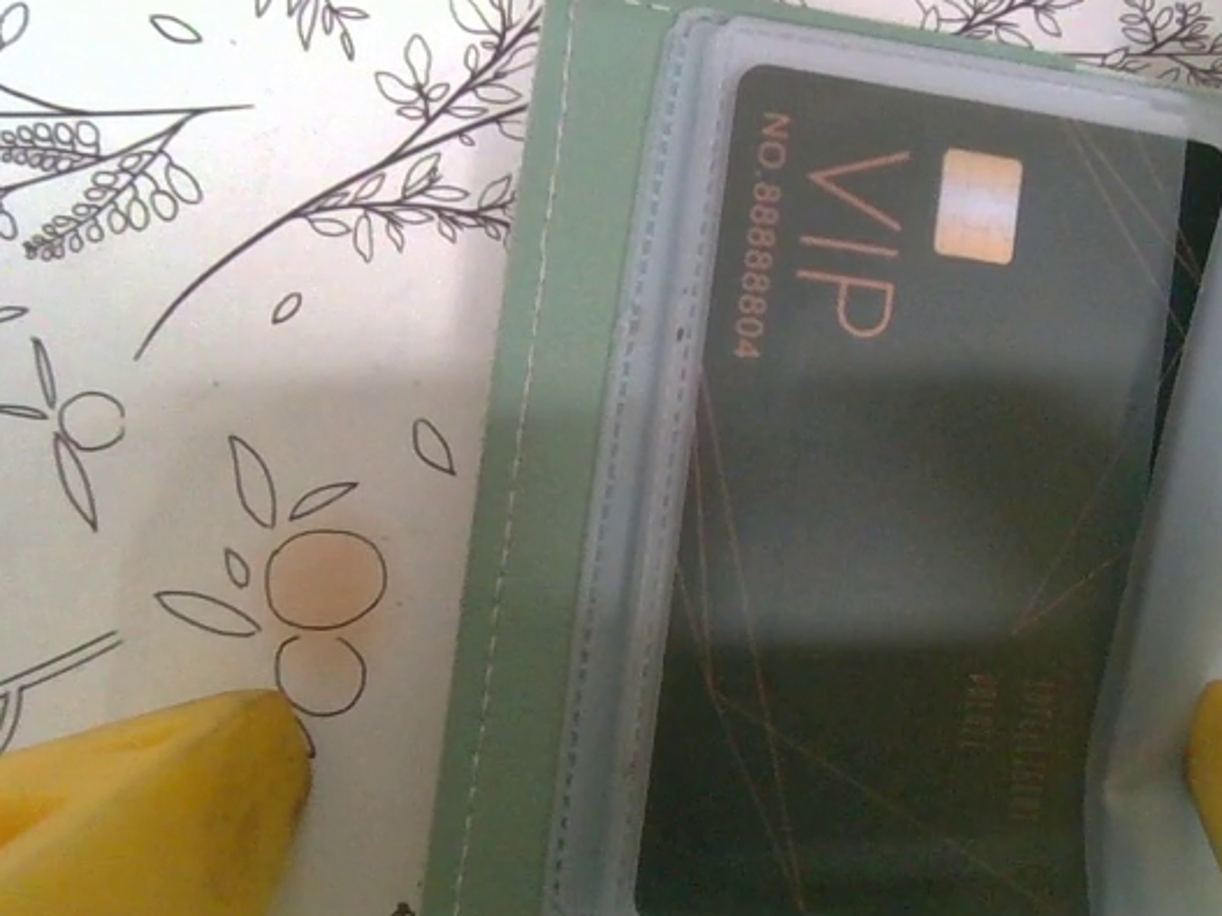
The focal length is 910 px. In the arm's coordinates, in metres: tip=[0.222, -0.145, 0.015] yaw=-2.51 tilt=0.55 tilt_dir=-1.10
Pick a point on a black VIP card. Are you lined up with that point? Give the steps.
Black VIP card: at (905, 534)
Spot straight below the gripper: (744, 726)
Offset right in the picture ~ 0.016 m
Offset up in the picture ~ 0.019 m
Picture right, in the arm's axes = (cos(yaw), sin(yaw)) = (cos(-2.51), sin(-2.51)) = (-0.807, -0.590)
Picture up, in the arm's axes = (-sin(yaw), cos(yaw)) = (0.590, -0.807)
Move = offset right * picture right + offset up * picture up = 0.016 * (-0.807, -0.590) + 0.019 * (0.590, -0.807) = (-0.002, -0.025) m
New position = tip + move = (0.222, -0.145) + (-0.002, -0.025) = (0.220, -0.170) m
Length of the move = sqrt((-0.002)**2 + (-0.025)**2) = 0.025 m
Lined up (within 0.02 m)? 0.025 >= 0.02, so no
